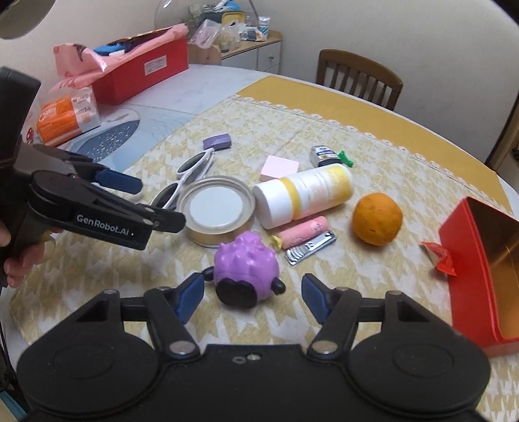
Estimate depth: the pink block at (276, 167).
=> approx. 0.291 m
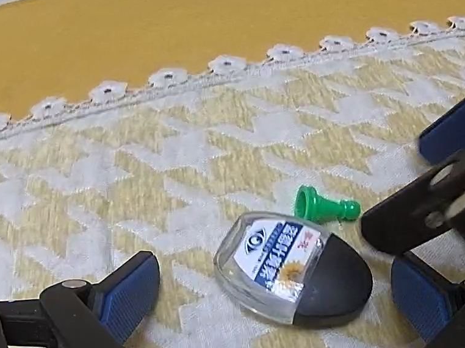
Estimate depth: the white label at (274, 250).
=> approx. 0.151 m
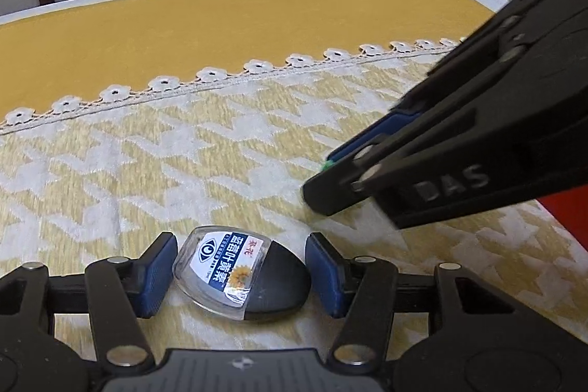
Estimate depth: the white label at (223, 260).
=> approx. 0.144 m
